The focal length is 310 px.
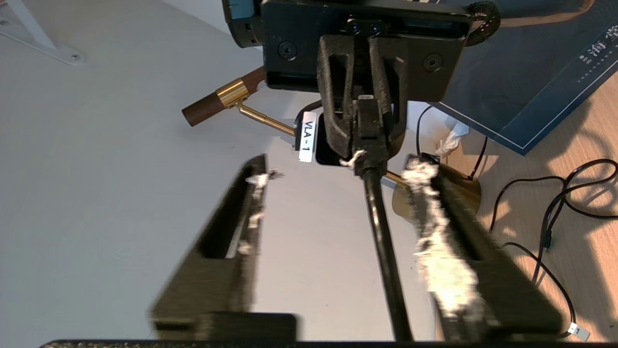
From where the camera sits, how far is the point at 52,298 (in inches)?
14.45

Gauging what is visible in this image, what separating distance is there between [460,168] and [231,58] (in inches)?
20.36

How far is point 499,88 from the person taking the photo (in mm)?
419

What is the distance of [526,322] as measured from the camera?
6.4 centimetres

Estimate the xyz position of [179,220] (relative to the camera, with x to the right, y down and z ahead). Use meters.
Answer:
(-0.190, 0.062, 0.462)

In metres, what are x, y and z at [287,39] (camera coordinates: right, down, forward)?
(-0.012, -0.080, 0.179)

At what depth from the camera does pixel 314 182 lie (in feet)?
1.89

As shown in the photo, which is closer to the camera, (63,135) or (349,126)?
(349,126)

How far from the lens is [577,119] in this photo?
40.6cm

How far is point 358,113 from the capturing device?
12.7 centimetres

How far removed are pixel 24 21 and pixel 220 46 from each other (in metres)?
0.32

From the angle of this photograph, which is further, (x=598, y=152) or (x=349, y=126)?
(x=598, y=152)

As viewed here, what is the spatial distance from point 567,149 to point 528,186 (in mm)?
65

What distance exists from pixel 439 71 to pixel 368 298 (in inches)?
15.74

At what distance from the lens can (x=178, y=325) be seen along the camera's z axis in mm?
65

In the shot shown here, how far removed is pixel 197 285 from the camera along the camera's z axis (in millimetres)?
73

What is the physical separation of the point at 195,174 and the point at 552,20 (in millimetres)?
505

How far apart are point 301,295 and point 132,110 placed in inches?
16.16

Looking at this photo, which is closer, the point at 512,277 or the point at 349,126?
the point at 512,277

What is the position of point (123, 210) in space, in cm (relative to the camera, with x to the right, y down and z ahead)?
(-26.3, 4.6, 44.2)

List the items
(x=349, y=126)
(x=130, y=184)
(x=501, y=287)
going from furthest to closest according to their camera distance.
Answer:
(x=130, y=184) → (x=349, y=126) → (x=501, y=287)

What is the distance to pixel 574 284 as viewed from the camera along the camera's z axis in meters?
0.33

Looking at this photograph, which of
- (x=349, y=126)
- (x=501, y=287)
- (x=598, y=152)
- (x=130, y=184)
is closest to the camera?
(x=501, y=287)
